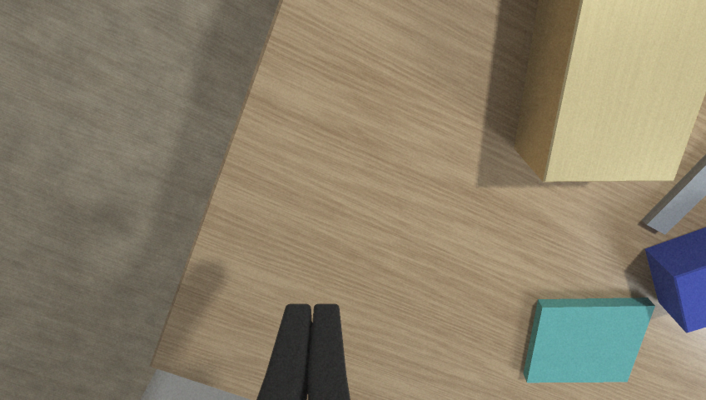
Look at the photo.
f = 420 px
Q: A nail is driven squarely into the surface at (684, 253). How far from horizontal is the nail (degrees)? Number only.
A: 0
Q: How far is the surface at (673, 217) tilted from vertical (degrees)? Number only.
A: 90
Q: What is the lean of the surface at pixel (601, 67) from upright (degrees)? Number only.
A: 90
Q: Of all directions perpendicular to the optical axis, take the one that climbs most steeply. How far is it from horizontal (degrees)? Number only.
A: 28
